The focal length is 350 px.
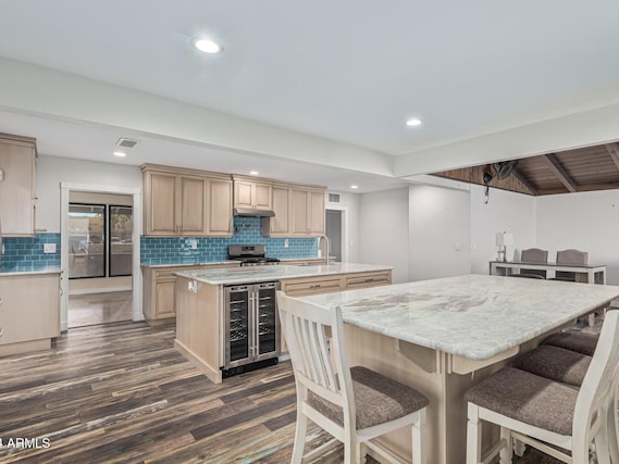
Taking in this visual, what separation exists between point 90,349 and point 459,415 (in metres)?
3.89

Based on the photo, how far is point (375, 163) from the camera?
4.31 meters

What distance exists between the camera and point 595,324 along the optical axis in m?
5.06

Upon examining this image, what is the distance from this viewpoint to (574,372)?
1696mm

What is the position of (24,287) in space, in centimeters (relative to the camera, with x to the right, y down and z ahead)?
(-297, 58, 377)

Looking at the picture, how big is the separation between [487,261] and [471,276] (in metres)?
3.27

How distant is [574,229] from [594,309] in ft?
20.5

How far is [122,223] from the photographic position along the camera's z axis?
817cm

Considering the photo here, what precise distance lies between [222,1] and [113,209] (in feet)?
24.8

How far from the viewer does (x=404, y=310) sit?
1873 millimetres

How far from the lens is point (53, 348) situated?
399 centimetres

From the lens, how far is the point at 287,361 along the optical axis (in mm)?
3537

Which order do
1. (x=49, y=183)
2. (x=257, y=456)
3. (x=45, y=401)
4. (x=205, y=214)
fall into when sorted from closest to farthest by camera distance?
1. (x=257, y=456)
2. (x=45, y=401)
3. (x=49, y=183)
4. (x=205, y=214)

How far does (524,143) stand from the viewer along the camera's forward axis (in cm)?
329

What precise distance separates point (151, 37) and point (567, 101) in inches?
117

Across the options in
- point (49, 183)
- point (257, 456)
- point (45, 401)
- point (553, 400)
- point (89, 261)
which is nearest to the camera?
point (553, 400)

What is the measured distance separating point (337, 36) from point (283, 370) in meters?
2.77

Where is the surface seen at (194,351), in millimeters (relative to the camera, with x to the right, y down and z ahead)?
(-1127, 1174, 3489)

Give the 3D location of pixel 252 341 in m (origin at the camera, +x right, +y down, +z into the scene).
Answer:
(-0.52, 1.02, 3.29)

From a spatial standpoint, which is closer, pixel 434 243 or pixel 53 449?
pixel 53 449

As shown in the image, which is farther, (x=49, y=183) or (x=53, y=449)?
(x=49, y=183)

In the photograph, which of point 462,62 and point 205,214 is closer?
point 462,62

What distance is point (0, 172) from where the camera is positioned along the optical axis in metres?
3.58
